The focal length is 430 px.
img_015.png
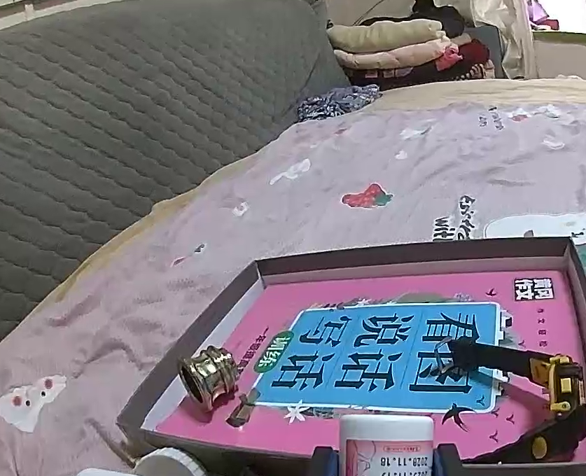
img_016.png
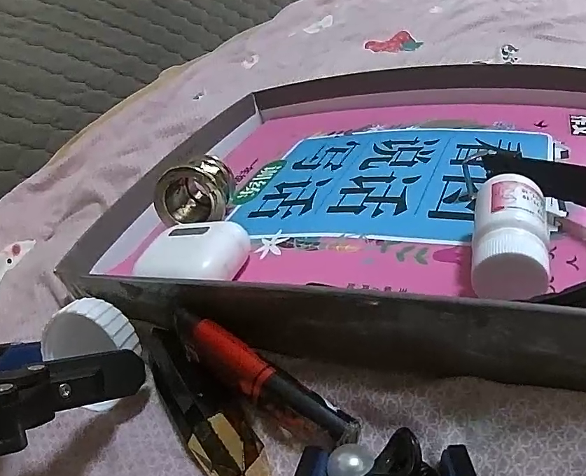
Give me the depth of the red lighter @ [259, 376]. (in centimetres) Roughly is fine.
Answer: Approx. 13 centimetres.
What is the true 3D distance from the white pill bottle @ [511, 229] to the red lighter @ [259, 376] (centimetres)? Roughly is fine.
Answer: Approx. 9 centimetres.
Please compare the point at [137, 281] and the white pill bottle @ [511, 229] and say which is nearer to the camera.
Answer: The white pill bottle @ [511, 229].
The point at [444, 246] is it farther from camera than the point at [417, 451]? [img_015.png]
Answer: Yes.
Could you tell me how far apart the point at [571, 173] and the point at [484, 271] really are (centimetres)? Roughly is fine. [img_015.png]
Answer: Approx. 29 centimetres.
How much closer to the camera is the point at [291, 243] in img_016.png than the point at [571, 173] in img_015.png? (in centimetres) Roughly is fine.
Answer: 30 centimetres.
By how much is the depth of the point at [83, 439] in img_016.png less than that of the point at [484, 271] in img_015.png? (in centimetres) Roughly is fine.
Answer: 18 centimetres.
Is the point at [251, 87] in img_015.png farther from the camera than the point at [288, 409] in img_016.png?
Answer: Yes.
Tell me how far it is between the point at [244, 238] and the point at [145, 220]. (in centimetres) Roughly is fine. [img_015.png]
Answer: Approx. 38 centimetres.
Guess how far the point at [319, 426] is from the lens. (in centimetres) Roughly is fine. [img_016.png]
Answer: Approx. 12 centimetres.
